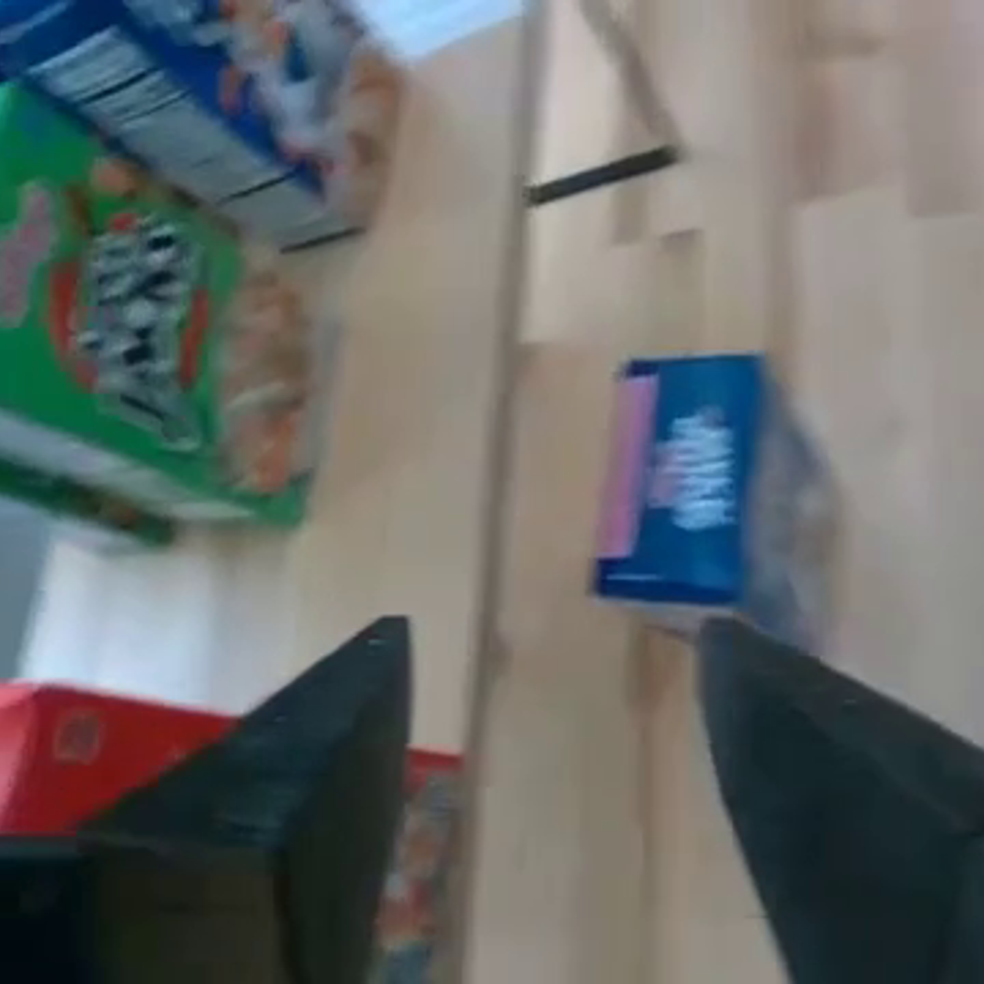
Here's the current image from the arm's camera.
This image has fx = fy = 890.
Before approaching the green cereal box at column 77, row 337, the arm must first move 107 mm to the left and 20 mm up.
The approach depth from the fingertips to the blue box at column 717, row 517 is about 119 mm.
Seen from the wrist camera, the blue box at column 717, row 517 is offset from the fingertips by 52 mm to the right.
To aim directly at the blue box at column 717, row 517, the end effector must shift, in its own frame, down.
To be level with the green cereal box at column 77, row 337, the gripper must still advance 116 mm.
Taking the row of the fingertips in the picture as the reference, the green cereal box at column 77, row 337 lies above it.
